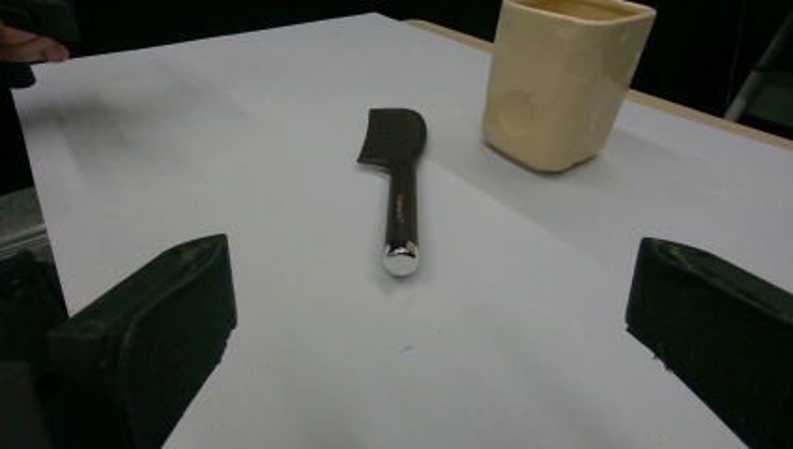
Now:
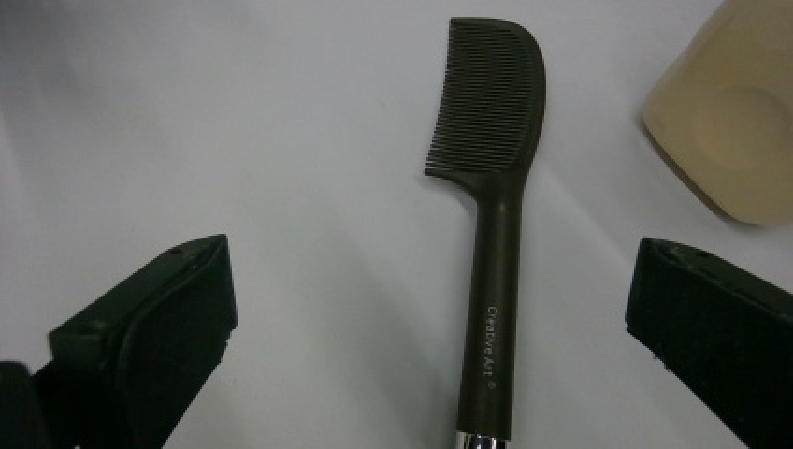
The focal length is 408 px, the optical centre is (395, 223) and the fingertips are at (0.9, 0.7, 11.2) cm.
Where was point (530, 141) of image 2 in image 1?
[419, 143]
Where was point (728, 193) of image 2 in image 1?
[531, 154]
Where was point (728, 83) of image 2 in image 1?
[504, 93]
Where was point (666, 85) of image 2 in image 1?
[485, 111]
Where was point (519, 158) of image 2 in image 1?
[413, 148]
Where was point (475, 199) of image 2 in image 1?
[389, 172]
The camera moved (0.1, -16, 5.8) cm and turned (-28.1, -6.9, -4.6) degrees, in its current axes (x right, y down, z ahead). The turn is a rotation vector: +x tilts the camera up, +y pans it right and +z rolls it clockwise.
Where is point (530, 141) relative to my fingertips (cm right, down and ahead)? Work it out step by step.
In image 1: (419, 143)
Lens distortion: small
With the camera's turn undone = (419, 143) rotated by (28.1, 6.9, 4.6) degrees = (501, -108)
Parallax in y = -108 - 141 = -249 px
Pixels from centre = -108 - 223 = -331 px
Depth = (focal length · move down - pixels from centre · move ahead) / parallax = (408 · (-16) - (-331) · 5.8) / (-249) = (-6528 - (-1919.8)) / (-249) = -4608.2 / (-249) = 18.5 cm
Right of the camera = (x - centre x) · depth / focal length = (530 - 395) · 18.5 / 408 = 6.1 cm
Down from the camera = (y - centre y) · depth / focal length = (141 - 223) · 18.5 / 408 = -3.7 cm
Offset = (right, down, depth) - fingertips = (6.1, -3.7, 18.5) - (0.9, 0.7, 11.2) = (5.2, -4.4, 7.3) cm
Between the fingers? no
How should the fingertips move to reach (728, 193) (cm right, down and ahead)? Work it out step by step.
In image 1: (531, 154)
Lens distortion: small
With the camera's turn undone = (531, 154) rotated by (28.1, 6.9, 4.6) degrees = (648, -86)
Parallax in y = -86 - 193 = -279 px
Pixels from centre = -86 - 223 = -309 px
Depth = (focal length · move down - pixels from centre · move ahead) / parallax = (408 · (-16) - (-309) · 5.8) / (-279) = (-6528 - (-1792.2)) / (-279) = -4735.8 / (-279) = 17.0 cm
Right of the camera = (x - centre x) · depth / focal length = (728 - 395) · 17.0 / 408 = 13.9 cm
Down from the camera = (y - centre y) · depth / focal length = (193 - 223) · 17.0 / 408 = -1.2 cm
Offset = (right, down, depth) - fingertips = (13.9, -1.2, 17.0) - (0.9, 0.7, 11.2) = (13.0, -1.9, 5.8) cm
Between the fingers? no
